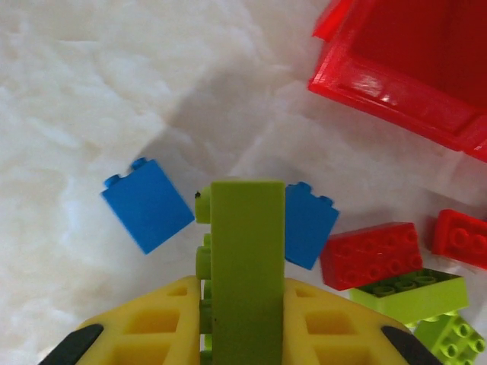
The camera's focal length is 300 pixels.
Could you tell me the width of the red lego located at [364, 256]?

1.3 inches.

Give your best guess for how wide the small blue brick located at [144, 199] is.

1.2 inches.

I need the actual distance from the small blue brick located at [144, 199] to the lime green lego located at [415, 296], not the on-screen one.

6.7 inches.

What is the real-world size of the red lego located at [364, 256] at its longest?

2.6 inches.

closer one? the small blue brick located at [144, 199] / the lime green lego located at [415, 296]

The small blue brick.

